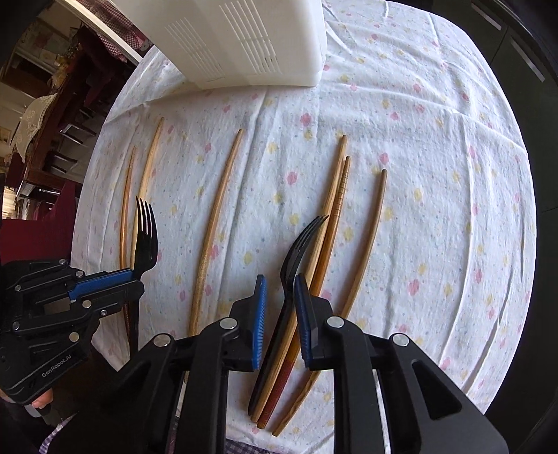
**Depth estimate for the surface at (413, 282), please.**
12 cm

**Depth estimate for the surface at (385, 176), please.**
13 cm

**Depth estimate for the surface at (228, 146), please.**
17 cm

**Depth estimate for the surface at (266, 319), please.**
14 cm

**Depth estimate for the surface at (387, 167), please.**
13 cm

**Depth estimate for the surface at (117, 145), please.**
22 cm

